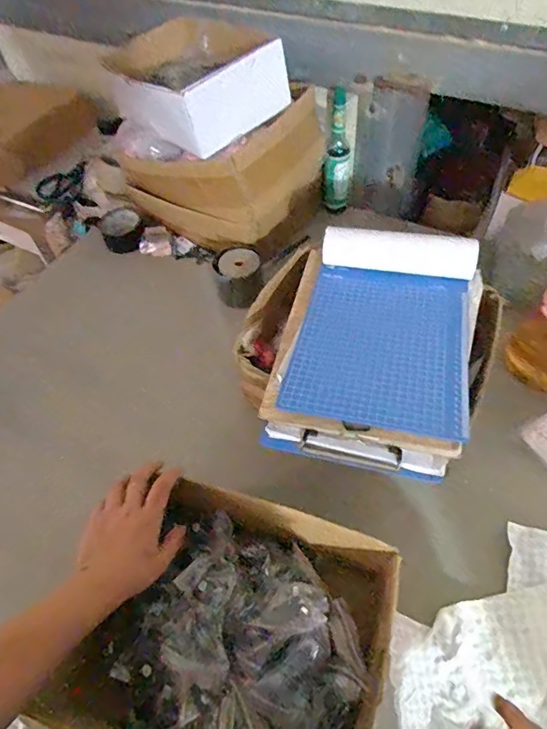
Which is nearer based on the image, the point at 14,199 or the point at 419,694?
the point at 419,694

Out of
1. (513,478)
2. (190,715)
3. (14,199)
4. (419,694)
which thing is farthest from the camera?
(14,199)

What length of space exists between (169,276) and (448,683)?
88.1cm

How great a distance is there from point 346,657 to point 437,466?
8.68 inches

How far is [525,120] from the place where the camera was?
0.874 meters

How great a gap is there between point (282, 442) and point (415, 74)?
2.219ft

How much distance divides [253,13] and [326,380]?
0.781 metres

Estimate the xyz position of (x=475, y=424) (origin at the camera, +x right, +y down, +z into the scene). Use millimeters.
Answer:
(295, 87, 694)

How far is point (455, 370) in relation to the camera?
1.893 ft

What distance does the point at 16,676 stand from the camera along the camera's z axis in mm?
415

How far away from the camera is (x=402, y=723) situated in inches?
18.44

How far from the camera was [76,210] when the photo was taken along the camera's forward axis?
4.000 ft

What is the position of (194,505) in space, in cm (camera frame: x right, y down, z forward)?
(-9.1, 16.1, 54.3)

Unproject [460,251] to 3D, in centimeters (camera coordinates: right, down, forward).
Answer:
(26.9, -16.3, 68.5)

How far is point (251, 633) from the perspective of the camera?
47.3cm

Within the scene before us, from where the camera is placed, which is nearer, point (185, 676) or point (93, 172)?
point (185, 676)

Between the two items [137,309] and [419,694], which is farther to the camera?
[137,309]

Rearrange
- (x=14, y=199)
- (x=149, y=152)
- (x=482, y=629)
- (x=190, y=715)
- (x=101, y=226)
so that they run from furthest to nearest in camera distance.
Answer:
1. (x=14, y=199)
2. (x=101, y=226)
3. (x=149, y=152)
4. (x=482, y=629)
5. (x=190, y=715)

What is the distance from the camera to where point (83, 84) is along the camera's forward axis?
3.888ft

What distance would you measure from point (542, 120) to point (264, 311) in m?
0.630

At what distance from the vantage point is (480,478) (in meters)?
0.686

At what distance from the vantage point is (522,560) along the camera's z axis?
587 mm

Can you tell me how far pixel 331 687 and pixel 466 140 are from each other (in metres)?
0.938
